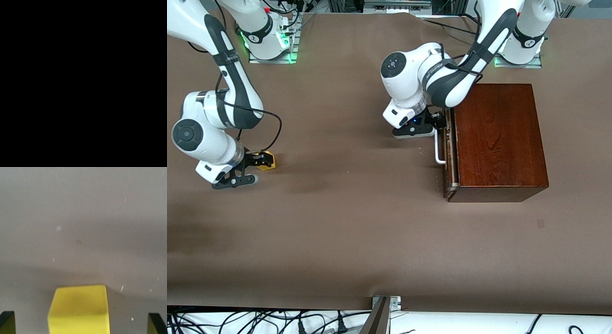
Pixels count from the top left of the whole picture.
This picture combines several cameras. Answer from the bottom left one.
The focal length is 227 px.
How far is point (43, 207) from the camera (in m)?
0.208
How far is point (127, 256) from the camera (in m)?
0.219
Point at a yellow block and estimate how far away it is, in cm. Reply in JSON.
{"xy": [80, 324], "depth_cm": 18.0}
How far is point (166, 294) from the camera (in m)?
0.228
